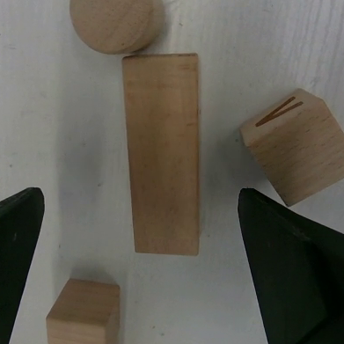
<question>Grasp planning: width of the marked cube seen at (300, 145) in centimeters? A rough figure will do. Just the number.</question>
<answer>3</answer>
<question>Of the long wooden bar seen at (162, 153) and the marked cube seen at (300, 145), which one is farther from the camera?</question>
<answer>long wooden bar</answer>
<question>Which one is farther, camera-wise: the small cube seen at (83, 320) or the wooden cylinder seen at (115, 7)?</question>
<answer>small cube</answer>
